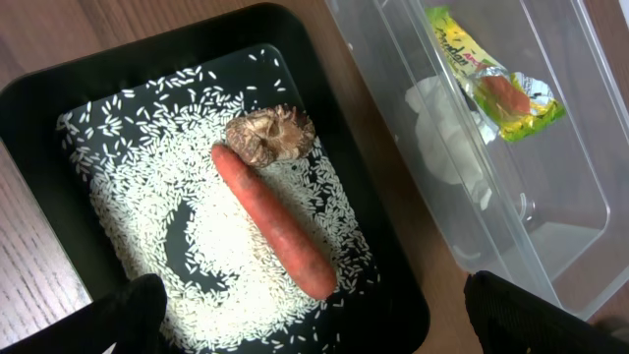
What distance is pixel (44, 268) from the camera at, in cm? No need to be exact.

Estimated at 21 centimeters.

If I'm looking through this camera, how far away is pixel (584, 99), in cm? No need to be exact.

Somewhere near 24 centimeters.

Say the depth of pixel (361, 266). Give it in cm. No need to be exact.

The depth is 27 centimeters.

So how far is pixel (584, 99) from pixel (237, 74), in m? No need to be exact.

I'd say 0.27 meters.

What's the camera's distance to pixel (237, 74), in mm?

Approximately 243 millimeters.

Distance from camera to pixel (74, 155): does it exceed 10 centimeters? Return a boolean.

True

